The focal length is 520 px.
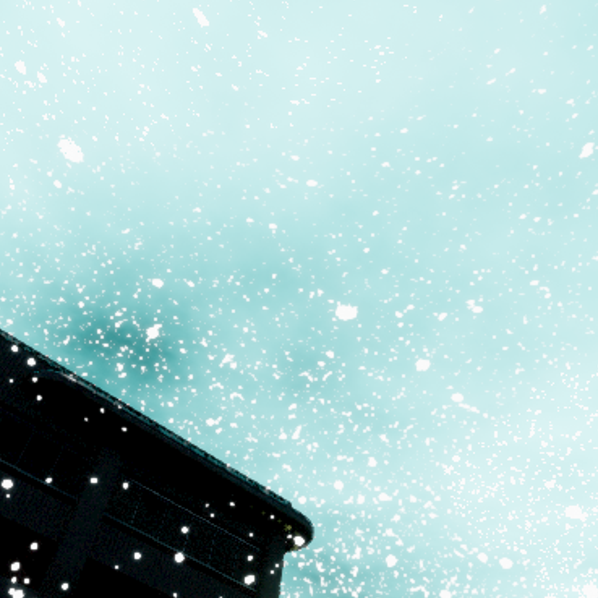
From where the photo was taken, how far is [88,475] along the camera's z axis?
54.7ft

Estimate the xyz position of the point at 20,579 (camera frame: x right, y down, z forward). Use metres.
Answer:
(-8.26, 8.33, 13.64)

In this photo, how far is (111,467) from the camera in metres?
17.3

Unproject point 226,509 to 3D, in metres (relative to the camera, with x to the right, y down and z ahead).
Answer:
(-3.09, 8.58, 20.20)

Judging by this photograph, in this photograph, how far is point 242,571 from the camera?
765 inches

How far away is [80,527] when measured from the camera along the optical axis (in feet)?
50.7

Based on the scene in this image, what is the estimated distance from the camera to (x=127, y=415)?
17597mm

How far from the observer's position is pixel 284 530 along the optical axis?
824 inches

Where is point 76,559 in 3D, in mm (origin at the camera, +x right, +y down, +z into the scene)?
(-7043, 8273, 14884)

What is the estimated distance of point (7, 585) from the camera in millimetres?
13309

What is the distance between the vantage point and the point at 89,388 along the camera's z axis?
56.4ft

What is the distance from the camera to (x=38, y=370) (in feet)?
57.0
